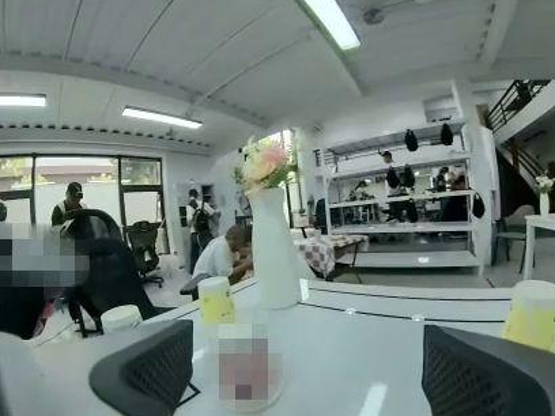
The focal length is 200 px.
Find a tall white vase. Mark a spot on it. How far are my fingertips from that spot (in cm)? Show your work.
Where the fingertips would meet: pixel (291, 323), depth ≈ 10.7 cm
Tall white vase: pixel (274, 253), depth ≈ 39.1 cm
Ahead = object depth − fingertip depth = 39.1 − 10.7 = 28.4 cm
Right of the fingertips ≈ -5.1 cm
Down from the fingertips ≈ -0.1 cm
Straight-line distance = √(ahead² + right² + down²) = √(28.4² + (-5.1)² + (-0.1)²) = 28.9 cm
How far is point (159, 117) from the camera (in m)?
2.31
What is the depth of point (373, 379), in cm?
18.5
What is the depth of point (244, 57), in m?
2.00
